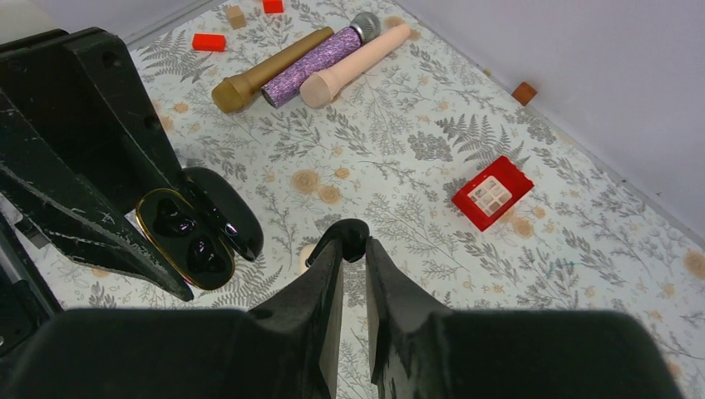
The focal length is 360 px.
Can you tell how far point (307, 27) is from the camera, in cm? Roughly 63.9 centimetres.
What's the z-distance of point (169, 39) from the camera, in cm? Roughly 60.9 centimetres.
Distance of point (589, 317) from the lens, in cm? Roughly 3.3 centimetres.
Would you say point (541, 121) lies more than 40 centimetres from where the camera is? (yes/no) Yes.
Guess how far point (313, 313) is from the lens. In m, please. Roughly 0.075 metres.
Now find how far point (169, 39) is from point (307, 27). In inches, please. Roughly 9.3 inches.
